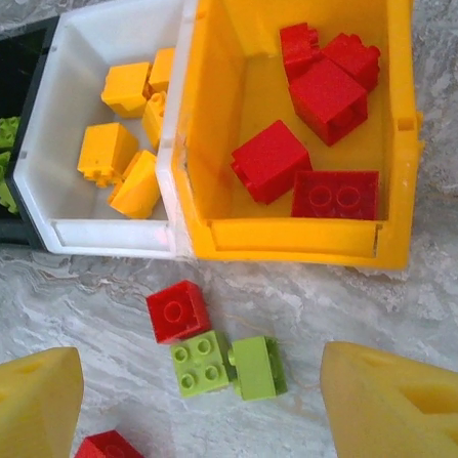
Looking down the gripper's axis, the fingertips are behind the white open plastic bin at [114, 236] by 0.170m.
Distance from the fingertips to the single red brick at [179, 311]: 0.170m.
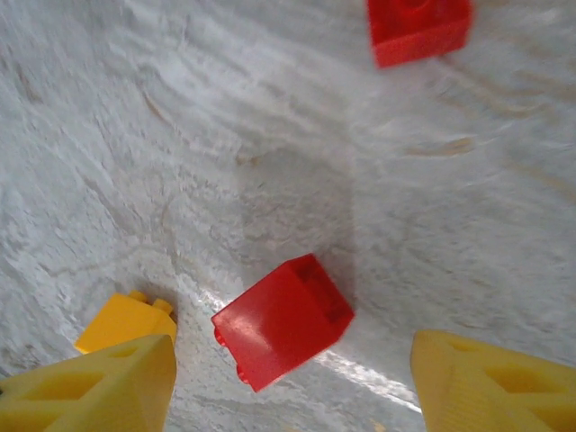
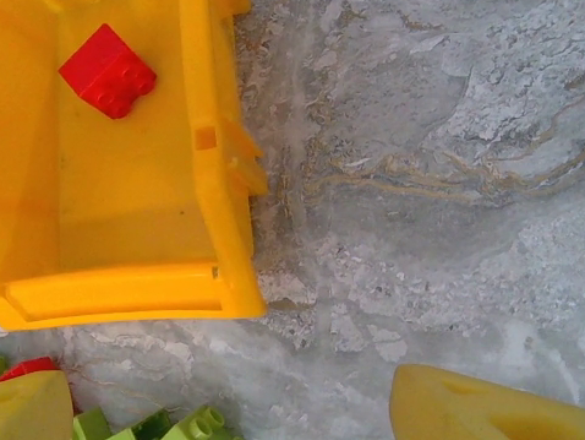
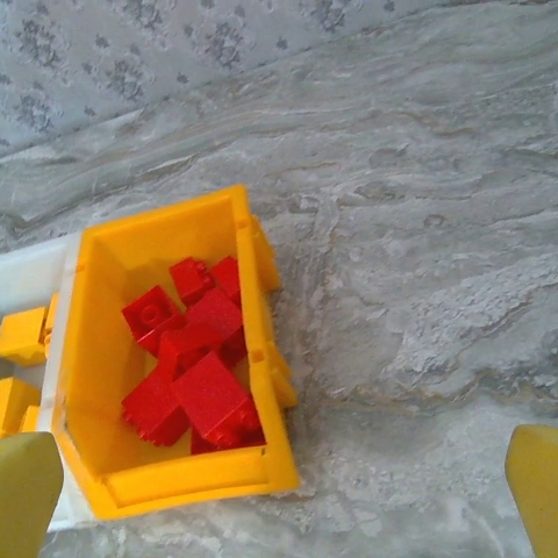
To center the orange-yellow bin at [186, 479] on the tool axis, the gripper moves 0.051m to the left and 0.131m down.
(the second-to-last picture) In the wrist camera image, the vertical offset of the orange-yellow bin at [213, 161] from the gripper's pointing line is 0.024m up.
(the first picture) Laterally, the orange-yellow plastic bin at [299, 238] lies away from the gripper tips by 0.056m to the right.
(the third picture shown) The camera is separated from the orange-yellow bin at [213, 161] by 0.143m.
